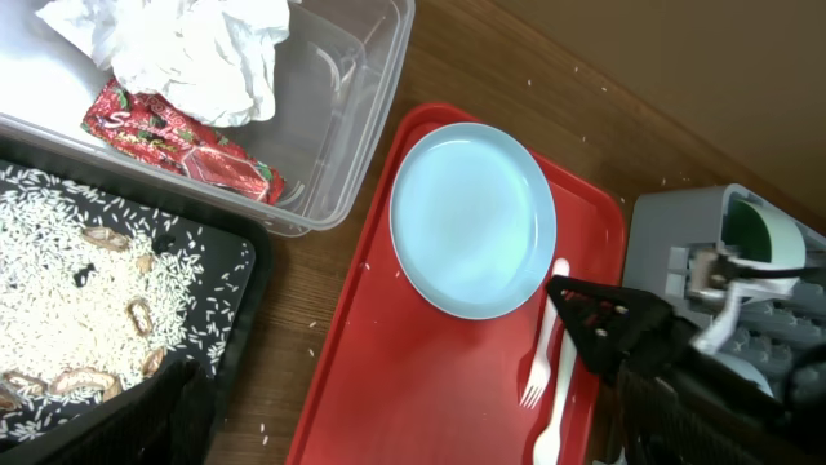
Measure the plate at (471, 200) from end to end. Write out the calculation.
True size ≈ 18.3 cm
Endpoints: (473, 124), (473, 318)
Size in the image = 318 - 124 = 194 px
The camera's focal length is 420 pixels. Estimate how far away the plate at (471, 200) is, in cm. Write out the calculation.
Depth = focal length × true size / size in the image = 420 × 18.3 / 194 = 39.6 cm
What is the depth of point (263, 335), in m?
0.327
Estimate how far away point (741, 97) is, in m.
0.494
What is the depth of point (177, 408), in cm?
8.2
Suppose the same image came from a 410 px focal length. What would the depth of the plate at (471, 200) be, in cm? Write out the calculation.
Depth = focal length × true size / size in the image = 410 × 18.3 / 194 = 38.7 cm
